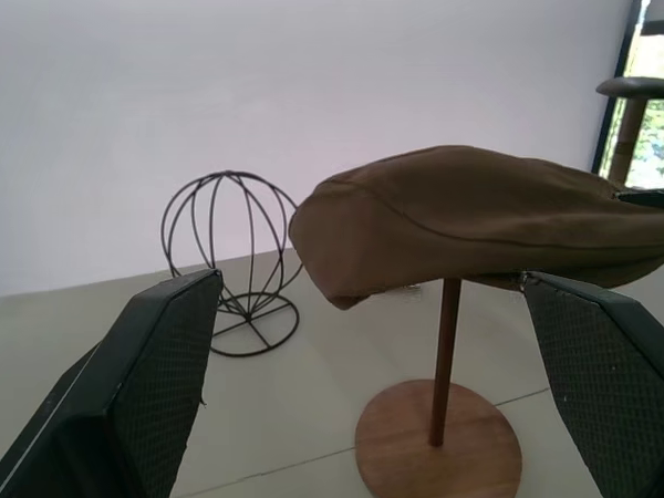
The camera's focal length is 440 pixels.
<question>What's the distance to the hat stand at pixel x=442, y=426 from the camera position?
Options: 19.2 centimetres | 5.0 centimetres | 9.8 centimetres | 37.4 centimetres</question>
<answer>37.4 centimetres</answer>
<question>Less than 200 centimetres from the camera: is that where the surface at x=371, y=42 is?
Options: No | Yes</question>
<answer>Yes</answer>
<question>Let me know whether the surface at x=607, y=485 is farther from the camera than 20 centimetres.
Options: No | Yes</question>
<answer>No</answer>
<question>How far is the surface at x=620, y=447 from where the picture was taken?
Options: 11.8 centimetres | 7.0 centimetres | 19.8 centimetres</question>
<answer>7.0 centimetres</answer>
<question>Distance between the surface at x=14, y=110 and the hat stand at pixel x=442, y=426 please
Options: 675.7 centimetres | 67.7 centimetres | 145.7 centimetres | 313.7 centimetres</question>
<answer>67.7 centimetres</answer>
